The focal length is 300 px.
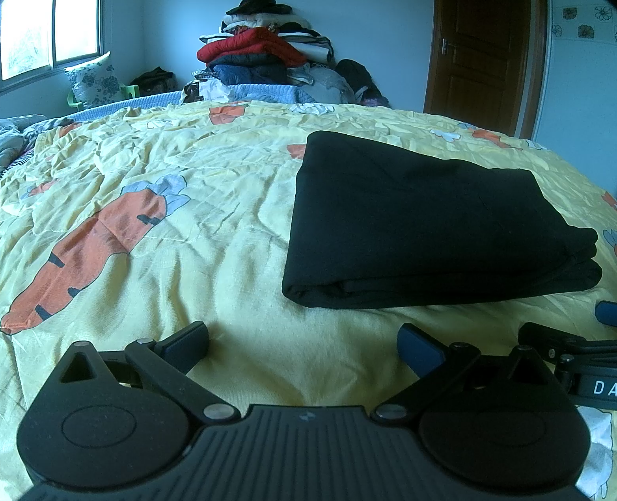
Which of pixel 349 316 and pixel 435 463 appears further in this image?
pixel 349 316

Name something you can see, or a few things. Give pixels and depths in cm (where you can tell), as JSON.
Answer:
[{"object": "black pants", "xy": [420, 226], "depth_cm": 18.1}, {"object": "brown door", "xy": [483, 60], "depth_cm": 170.4}, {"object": "yellow carrot-print bedspread", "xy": [172, 214], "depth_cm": 23.1}, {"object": "floral pillow", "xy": [95, 86], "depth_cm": 145.7}, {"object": "window", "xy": [46, 33]}]

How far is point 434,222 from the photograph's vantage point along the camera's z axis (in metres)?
0.186

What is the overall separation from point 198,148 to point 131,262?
0.775 feet

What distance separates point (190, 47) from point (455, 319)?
9.628 feet

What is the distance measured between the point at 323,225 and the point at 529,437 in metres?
0.150

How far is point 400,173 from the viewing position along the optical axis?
25.0 cm

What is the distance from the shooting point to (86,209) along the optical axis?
0.239 meters

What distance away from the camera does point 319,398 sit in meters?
0.114

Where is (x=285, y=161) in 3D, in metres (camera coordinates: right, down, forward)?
(-0.027, -0.102, 0.325)

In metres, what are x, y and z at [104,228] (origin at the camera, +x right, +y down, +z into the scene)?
(-0.181, -0.021, 0.214)

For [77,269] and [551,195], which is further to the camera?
[551,195]

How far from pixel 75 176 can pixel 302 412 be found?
1.429 feet

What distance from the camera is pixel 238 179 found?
0.928ft

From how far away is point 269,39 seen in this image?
1.450 metres

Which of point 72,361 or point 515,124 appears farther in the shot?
point 515,124

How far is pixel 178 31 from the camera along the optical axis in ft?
6.417

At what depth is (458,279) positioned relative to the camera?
148 millimetres
